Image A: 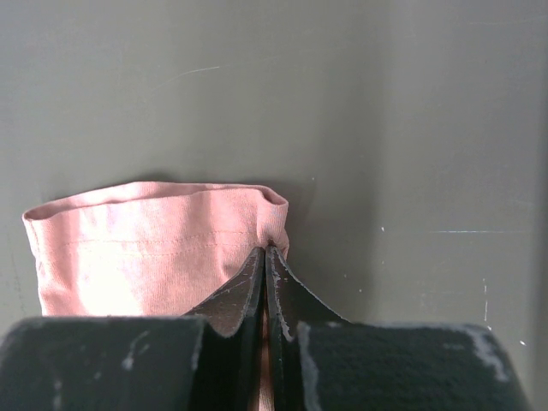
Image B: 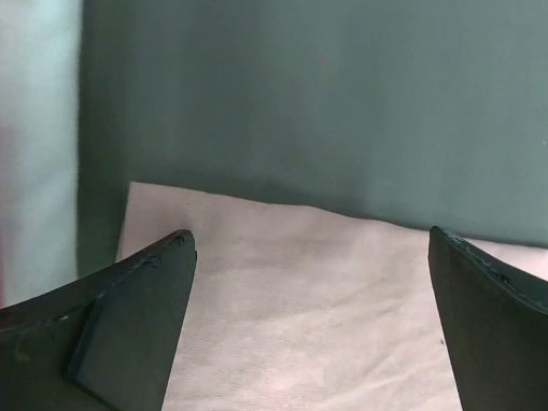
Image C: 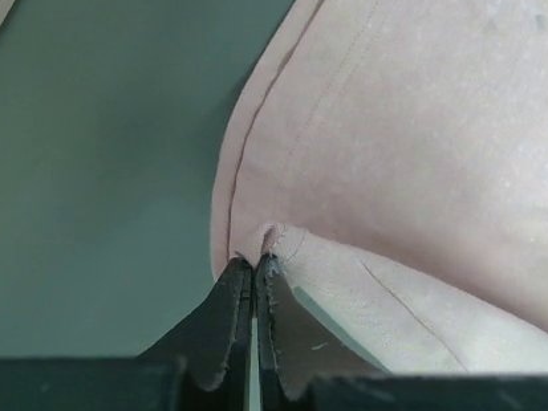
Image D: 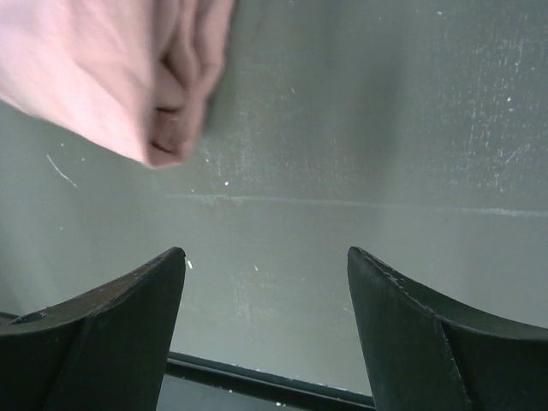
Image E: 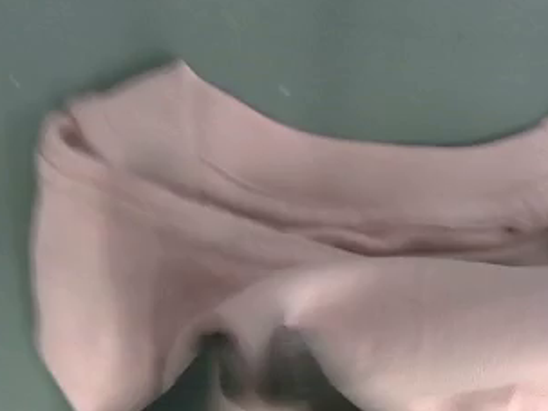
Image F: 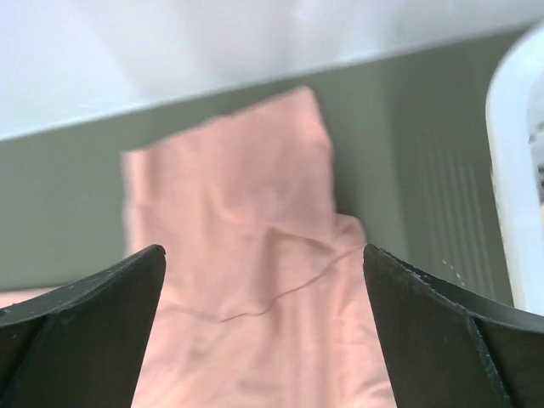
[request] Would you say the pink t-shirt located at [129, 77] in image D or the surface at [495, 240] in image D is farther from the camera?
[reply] The surface at [495, 240] in image D.
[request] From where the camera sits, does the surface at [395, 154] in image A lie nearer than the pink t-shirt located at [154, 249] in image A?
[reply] Yep.
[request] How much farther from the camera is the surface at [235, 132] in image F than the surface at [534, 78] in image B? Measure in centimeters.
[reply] 8.6 cm.
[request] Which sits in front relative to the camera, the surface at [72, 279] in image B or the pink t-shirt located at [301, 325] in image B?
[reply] The surface at [72, 279] in image B.
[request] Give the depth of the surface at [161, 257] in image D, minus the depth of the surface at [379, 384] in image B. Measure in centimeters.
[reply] -6.4 cm.
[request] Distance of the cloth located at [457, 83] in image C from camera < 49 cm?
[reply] Yep.
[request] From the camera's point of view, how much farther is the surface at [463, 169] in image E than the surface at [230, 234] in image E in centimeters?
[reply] 4.7 cm.
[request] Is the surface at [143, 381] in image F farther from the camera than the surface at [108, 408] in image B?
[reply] Yep.
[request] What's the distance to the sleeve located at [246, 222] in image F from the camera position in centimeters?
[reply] 25.9 cm.
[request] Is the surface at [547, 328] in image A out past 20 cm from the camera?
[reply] Nope.
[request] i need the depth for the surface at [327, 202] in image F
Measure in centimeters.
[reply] 24.6 cm.
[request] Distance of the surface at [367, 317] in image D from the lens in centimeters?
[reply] 12.0 cm.
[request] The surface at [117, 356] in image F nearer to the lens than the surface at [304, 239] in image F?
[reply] Yep.
